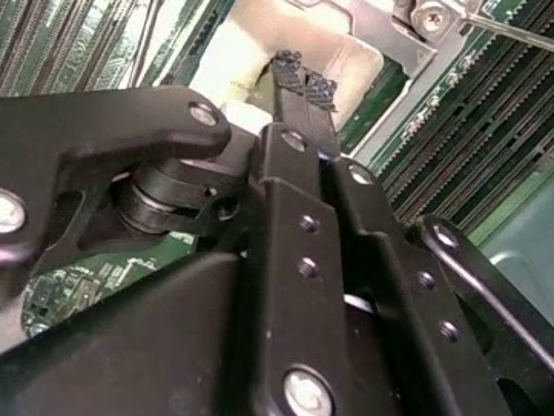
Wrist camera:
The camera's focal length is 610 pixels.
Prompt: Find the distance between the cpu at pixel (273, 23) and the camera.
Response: The depth is 15.1 cm.

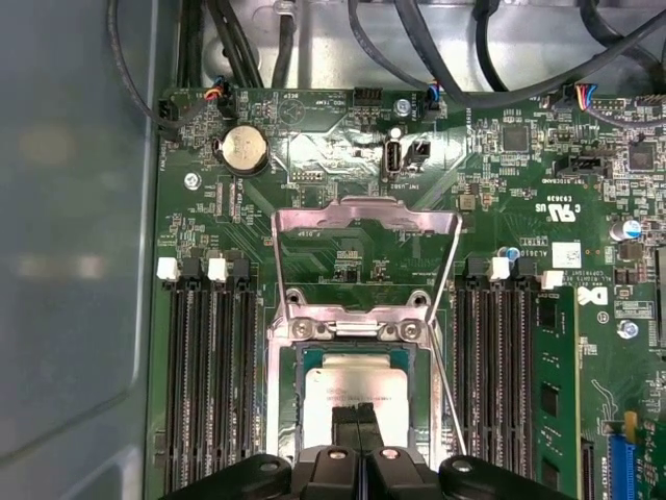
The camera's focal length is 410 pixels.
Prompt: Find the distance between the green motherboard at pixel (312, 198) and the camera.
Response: The depth is 18.6 cm.

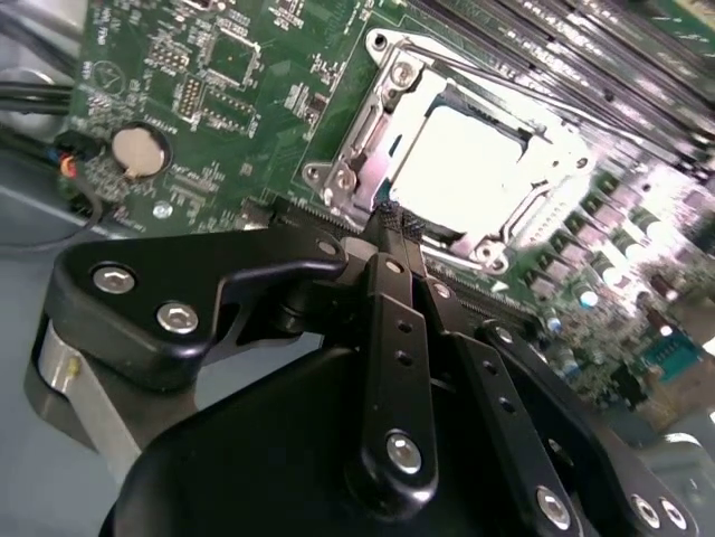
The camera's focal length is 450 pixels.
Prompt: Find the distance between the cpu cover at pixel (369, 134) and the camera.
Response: The depth is 16.9 cm.

